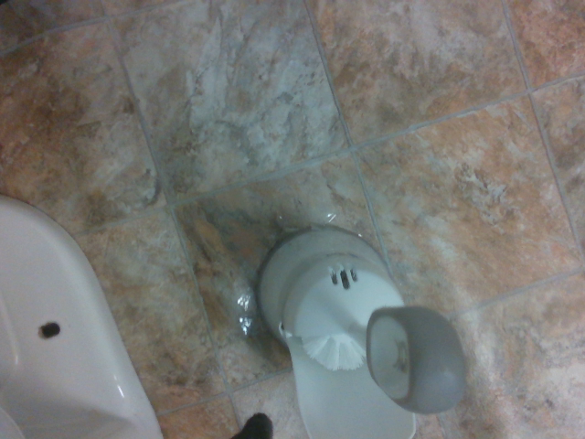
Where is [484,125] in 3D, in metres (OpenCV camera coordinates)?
(0.203, -0.094, 0.594)

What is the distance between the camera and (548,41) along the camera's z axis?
1.966ft

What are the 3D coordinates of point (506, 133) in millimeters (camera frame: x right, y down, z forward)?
(227, -86, 596)

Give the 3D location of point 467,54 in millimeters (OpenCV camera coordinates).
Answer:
(184, -170, 593)

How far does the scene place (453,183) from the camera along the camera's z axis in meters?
0.59

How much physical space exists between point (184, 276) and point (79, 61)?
243 mm

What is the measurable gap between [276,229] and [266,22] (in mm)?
216

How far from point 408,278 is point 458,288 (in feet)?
0.18

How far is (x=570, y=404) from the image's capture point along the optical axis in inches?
23.53

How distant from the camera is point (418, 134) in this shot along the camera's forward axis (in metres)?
0.59

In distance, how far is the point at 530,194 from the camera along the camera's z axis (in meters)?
0.60

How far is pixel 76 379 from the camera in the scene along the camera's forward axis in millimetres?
550

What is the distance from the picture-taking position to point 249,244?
1.908 feet

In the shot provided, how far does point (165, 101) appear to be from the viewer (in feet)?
1.89

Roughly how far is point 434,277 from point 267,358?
0.645 feet

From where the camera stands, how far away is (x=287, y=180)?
58.4 cm

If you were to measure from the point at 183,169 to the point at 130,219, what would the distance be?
0.07 meters

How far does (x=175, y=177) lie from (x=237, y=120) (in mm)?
88
